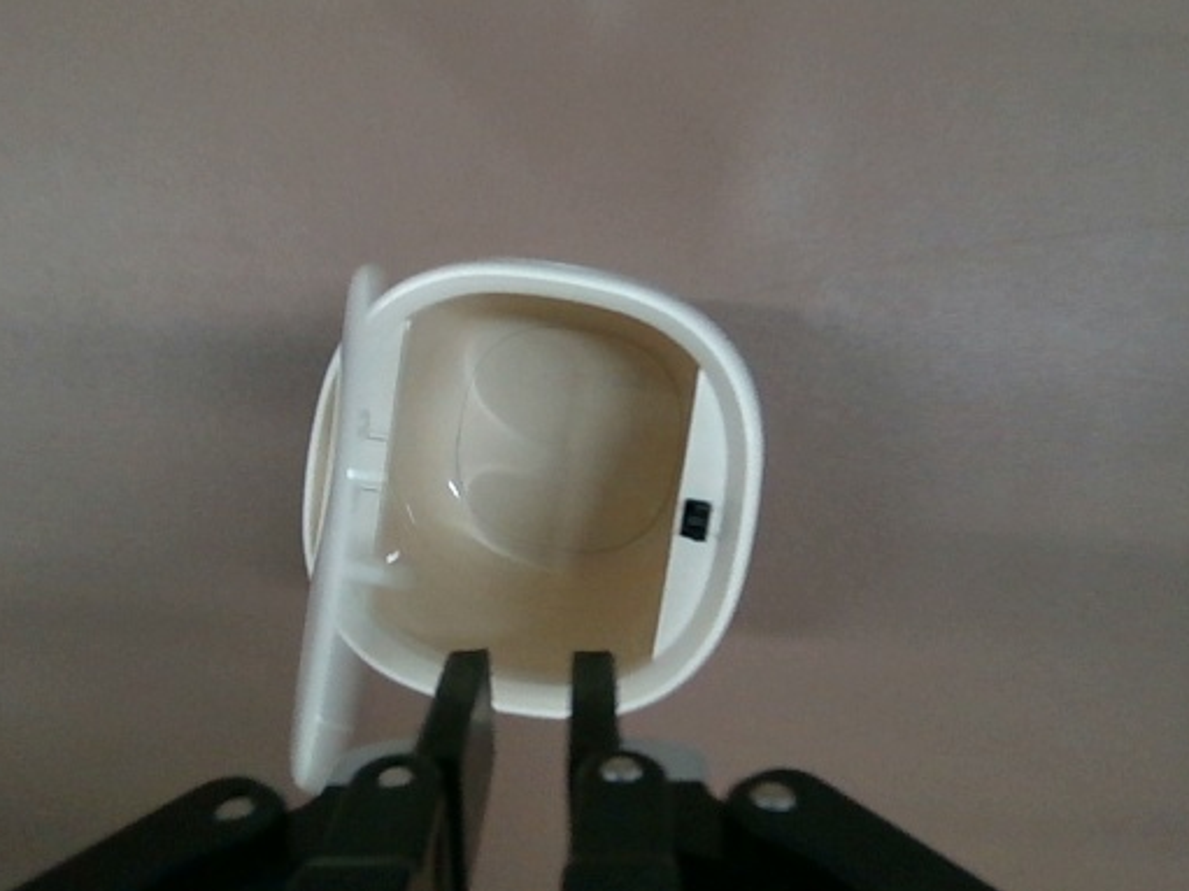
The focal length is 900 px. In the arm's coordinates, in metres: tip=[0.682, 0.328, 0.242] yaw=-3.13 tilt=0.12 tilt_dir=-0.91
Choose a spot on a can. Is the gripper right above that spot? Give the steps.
Can: at (734, 508)
Where the gripper would land: (613, 482)
Error right in the image ≈ 0.041 m
Error up in the image ≈ 0.009 m (measured in the arm's xy plane; from this camera angle, the point appears below the landing spot)
Image right, in the arm's axes = (cos(yaw), sin(yaw)) = (cos(-3.13), sin(-3.13)) = (-1.000, -0.012)
Image up, in the arm's axes = (-sin(yaw), cos(yaw)) = (0.012, -1.000)
Move = error right * image right + error up * image up = 0.041 * (-1.000, -0.012) + 0.009 * (0.012, -1.000) = (-0.041, -0.009) m
New position = tip + move = (0.682, 0.328) + (-0.041, -0.009) = (0.641, 0.319) m
Length of the move = sqrt((-0.041)^2 + (-0.009)^2) = 0.042 m
Lined up (within 0.02 m)? 0.042 >= 0.02, so no
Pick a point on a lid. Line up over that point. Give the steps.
Lid: at (333, 612)
Where the gripper would land: (613, 482)
Error right in the image ≈ -0.078 m
Error up in the image ≈ -0.022 m
Image right, in the arm's axes = (cos(yaw), sin(yaw)) = (cos(-3.13), sin(-3.13)) = (-1.000, -0.012)
Image up, in the arm's axes = (-sin(yaw), cos(yaw)) = (0.012, -1.000)
Move = error right * image right + error up * image up = -0.078 * (-1.000, -0.012) + (-0.022) * (0.012, -1.000) = (0.078, 0.023) m
New position = tip + move = (0.682, 0.328) + (0.078, 0.023) = (0.760, 0.351) m
Length of the move = sqrt(0.078^2 + 0.023^2) = 0.081 m
Already lined up (within 0.02 m)? 0.081 >= 0.02, so no
